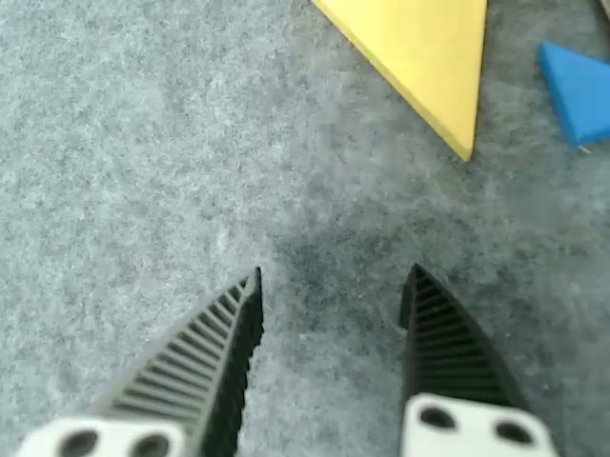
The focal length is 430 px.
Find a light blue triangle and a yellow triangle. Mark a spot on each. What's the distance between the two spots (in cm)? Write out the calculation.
Light blue triangle: pixel (577, 90), depth ~ 11.8 cm
Yellow triangle: pixel (419, 47), depth ~ 13.1 cm
Difference in the image plane ~ 4.3 cm
Depth difference = 13.1 - 11.8 = 1.3 cm
Straight-line distance = sqrt(difference in the image plane**2 + depth difference**2) = sqrt(4.3**2 + 1.3**2) = 4.5 cm
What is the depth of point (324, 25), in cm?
14.7
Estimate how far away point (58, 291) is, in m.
0.161
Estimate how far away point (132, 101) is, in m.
0.165
